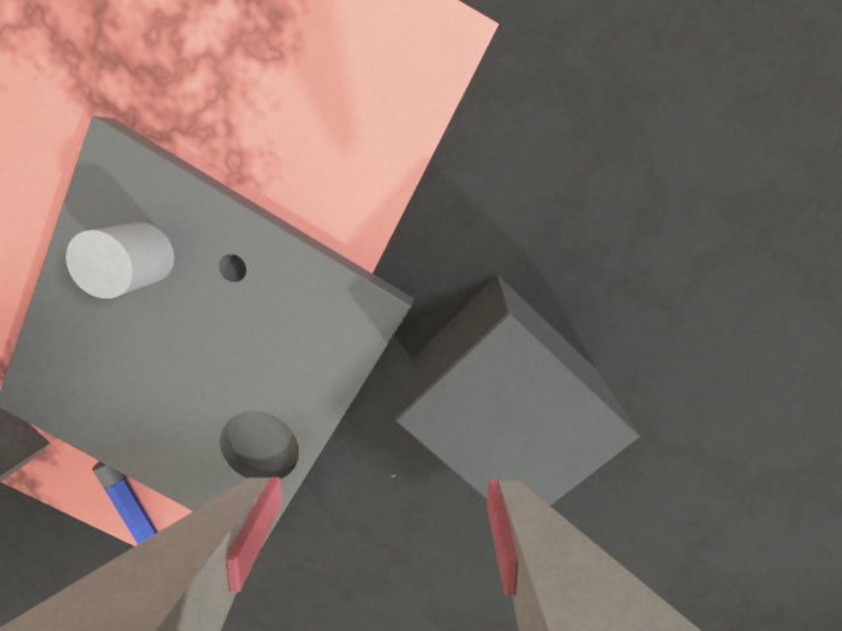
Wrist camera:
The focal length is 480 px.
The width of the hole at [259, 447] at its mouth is 38mm.
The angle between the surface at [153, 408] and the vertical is 90°.
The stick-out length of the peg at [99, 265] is 26mm.
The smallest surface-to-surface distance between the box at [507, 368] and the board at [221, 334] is 13mm.
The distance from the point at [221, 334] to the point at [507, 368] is 126mm.
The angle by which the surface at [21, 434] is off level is 90°.
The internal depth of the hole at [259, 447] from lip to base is 9mm.
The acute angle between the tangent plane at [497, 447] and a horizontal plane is 0°.
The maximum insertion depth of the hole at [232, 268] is 11mm.
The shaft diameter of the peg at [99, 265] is 25mm.
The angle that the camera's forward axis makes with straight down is 18°.
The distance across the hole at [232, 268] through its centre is 12mm.
